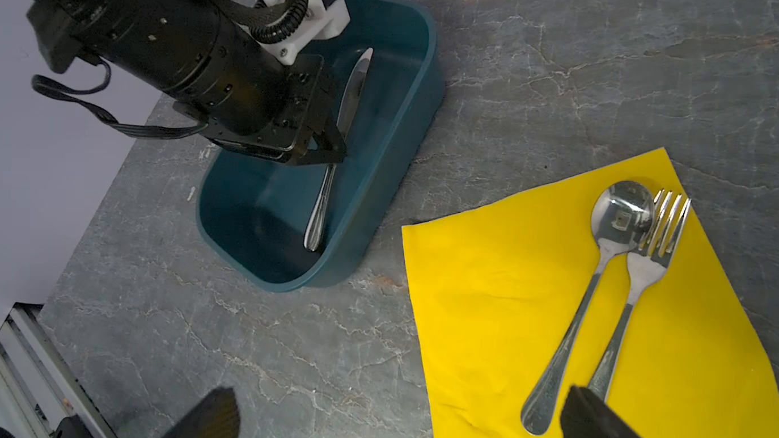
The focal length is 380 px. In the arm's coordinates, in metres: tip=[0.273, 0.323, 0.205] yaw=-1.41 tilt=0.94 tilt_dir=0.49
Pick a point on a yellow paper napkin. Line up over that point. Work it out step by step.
Yellow paper napkin: pixel (496, 335)
Where the gripper would land: (511, 379)
Gap right in the picture ≈ -0.007 m
Gap up in the picture ≈ 0.026 m
Picture right, in the arm's axes = (cos(yaw), sin(yaw)) = (cos(-1.41), sin(-1.41)) = (0.160, -0.987)
Picture up, in the arm's axes = (-sin(yaw), cos(yaw)) = (0.987, 0.160)
Move = gap right * picture right + gap up * picture up = -0.007 * (0.160, -0.987) + 0.026 * (0.987, 0.160) = (0.025, 0.011) m
Goal = tip + move = (0.273, 0.323) + (0.025, 0.011) = (0.298, 0.334) m
Length of the move = sqrt(0.025^2 + 0.011^2) = 0.027 m
Lined up already (within 0.02 m)? 0.027 >= 0.02, so no
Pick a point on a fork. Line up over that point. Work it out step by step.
Fork: pixel (638, 286)
Where the gripper would land: (511, 379)
Gap right in the picture ≈ 0.084 m
Gap up in the picture ≈ 0.050 m
Picture right, in the arm's axes = (cos(yaw), sin(yaw)) = (cos(-1.41), sin(-1.41)) = (0.160, -0.987)
Picture up, in the arm's axes = (-sin(yaw), cos(yaw)) = (0.987, 0.160)
Move = gap right * picture right + gap up * picture up = 0.084 * (0.160, -0.987) + 0.050 * (0.987, 0.160) = (0.063, -0.075) m
Goal = tip + move = (0.273, 0.323) + (0.063, -0.075) = (0.336, 0.248) m
Length of the move = sqrt(0.063^2 + (-0.075)^2) = 0.098 m
Lined up already (within 0.02 m)? 0.098 >= 0.02, so no
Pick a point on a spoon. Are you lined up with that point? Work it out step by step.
Spoon: pixel (584, 312)
Where the gripper would land: (511, 379)
Gap right in the picture ≈ 0.051 m
Gap up in the picture ≈ 0.037 m
Picture right, in the arm's axes = (cos(yaw), sin(yaw)) = (cos(-1.41), sin(-1.41)) = (0.160, -0.987)
Picture up, in the arm's axes = (-sin(yaw), cos(yaw)) = (0.987, 0.160)
Move = gap right * picture right + gap up * picture up = 0.051 * (0.160, -0.987) + 0.037 * (0.987, 0.160) = (0.045, -0.044) m
Goal = tip + move = (0.273, 0.323) + (0.045, -0.044) = (0.318, 0.279) m
Length of the move = sqrt(0.045^2 + (-0.044)^2) = 0.063 m
Lined up (within 0.02 m)? 0.063 >= 0.02, so no
